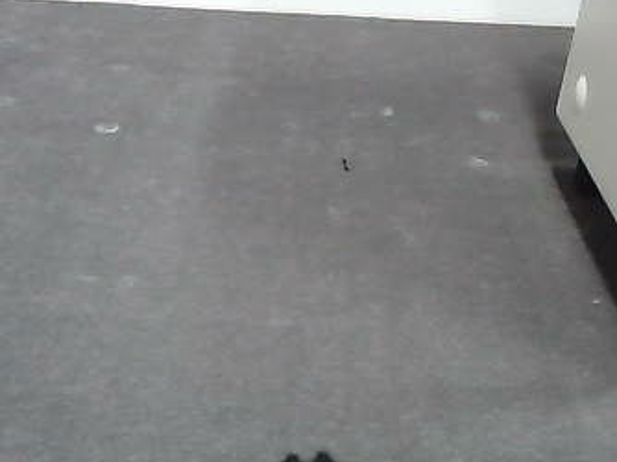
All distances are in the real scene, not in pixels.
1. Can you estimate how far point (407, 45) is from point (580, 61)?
238 millimeters.
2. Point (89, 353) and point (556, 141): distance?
323 millimeters.
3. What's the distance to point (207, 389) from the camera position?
311 millimeters.
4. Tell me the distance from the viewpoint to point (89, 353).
326 millimeters.
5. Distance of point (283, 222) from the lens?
420 millimeters.
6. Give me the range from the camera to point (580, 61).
437 millimeters.
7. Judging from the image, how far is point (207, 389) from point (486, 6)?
502 millimeters.
